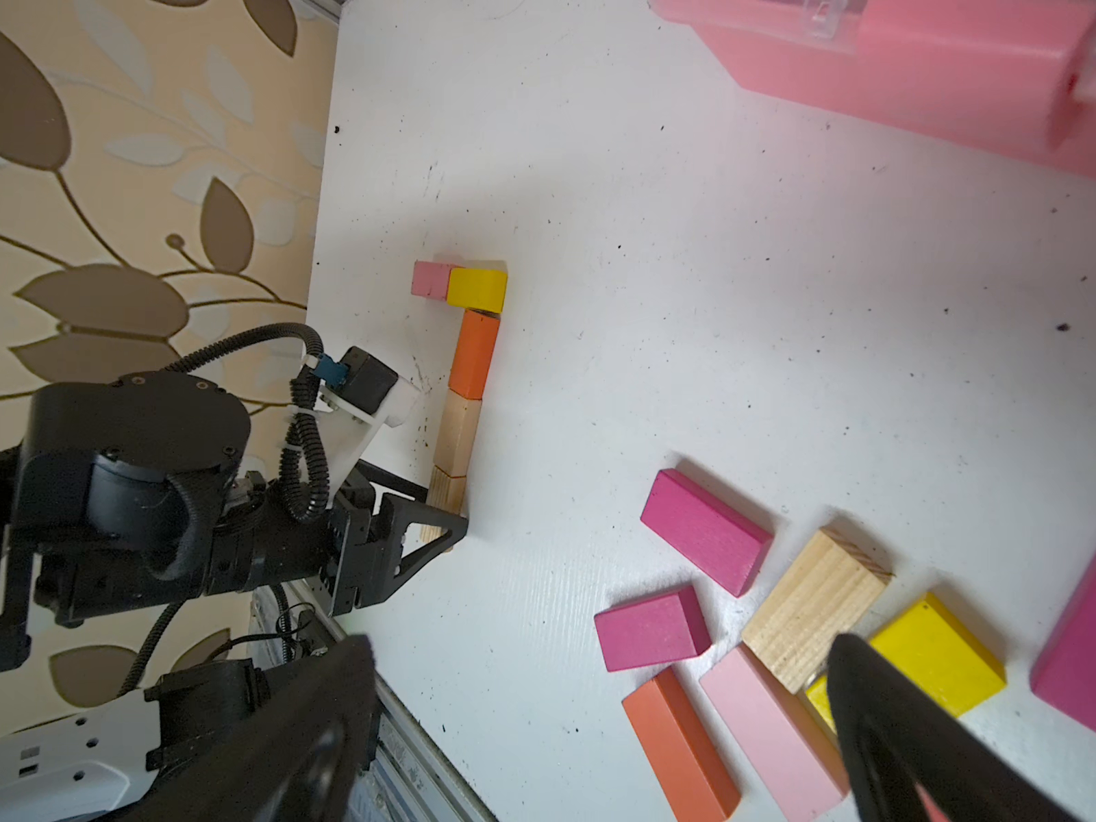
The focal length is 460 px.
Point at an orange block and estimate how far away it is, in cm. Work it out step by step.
Position in the image: (686, 763)
Edges: (652, 768), (709, 737)
Apparent size = √((709 - 652)² + (768 - 737)²) = 65 px
Physical size ≈ 3.2 cm
Depth = focal length × physical size / apparent size = 460 × 3.2 / 65 = 22.6 cm
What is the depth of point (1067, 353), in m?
0.15
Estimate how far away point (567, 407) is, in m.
0.29
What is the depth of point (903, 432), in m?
0.18
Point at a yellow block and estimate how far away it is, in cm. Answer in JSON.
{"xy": [928, 646], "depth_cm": 16.2}
